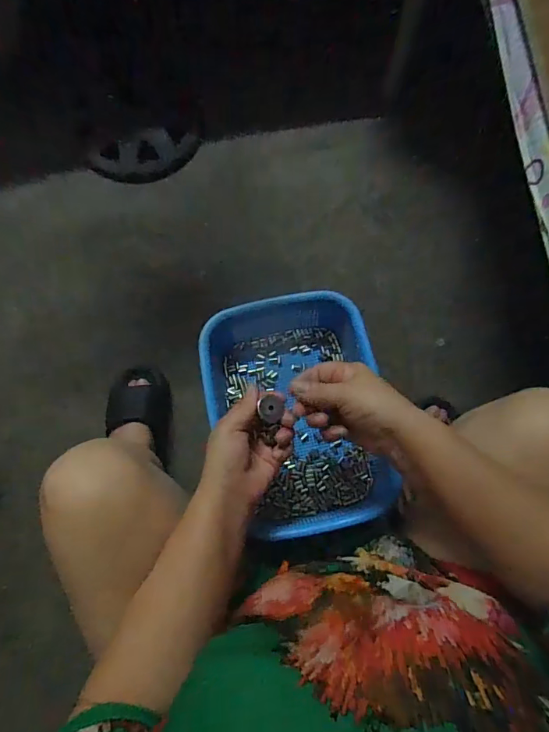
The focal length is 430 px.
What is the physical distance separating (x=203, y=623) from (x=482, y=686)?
0.226 metres

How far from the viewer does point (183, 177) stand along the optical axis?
97.4 centimetres

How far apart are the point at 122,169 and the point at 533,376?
0.957 metres

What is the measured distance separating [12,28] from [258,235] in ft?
1.852

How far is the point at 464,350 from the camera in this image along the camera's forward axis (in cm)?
88.6

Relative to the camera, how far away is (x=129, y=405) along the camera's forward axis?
0.818 m

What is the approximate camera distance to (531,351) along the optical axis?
2.590ft

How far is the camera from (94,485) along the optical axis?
0.368 m

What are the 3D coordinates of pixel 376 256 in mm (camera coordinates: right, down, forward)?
(219, -222, 967)

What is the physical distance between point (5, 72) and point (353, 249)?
753 millimetres

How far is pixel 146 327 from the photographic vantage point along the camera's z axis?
982 mm

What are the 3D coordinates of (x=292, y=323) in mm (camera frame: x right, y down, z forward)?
(27, -53, 620)

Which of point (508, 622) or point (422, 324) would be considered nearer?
point (508, 622)

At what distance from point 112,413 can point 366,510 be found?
0.531 meters

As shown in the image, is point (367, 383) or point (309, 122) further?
point (309, 122)

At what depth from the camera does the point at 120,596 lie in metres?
0.356

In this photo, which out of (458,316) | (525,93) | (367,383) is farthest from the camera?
(458,316)

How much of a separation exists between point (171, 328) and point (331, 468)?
56.5 cm

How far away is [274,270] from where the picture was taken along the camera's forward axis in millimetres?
1007

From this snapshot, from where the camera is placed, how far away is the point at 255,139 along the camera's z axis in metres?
0.988

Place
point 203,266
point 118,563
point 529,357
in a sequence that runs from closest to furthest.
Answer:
point 118,563 < point 529,357 < point 203,266

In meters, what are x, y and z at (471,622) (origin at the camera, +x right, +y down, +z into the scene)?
(0.134, 0.175, 0.270)
